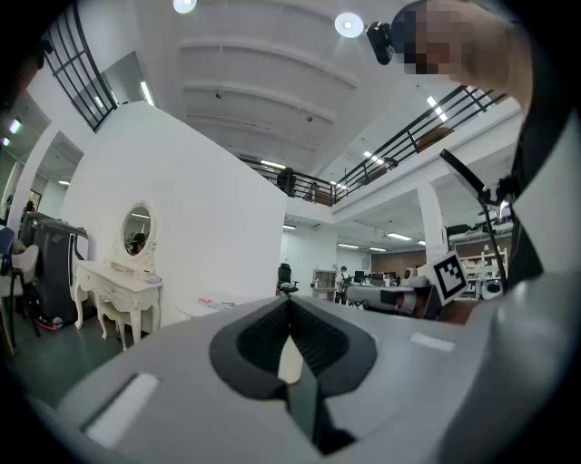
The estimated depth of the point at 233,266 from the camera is 1.37 m.
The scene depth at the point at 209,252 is 1.32 m.
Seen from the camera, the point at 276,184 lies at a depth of 3.62 m.
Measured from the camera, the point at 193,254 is 1.26 m away.
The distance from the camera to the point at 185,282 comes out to 1.18 m.
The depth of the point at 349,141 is 3.72 m.
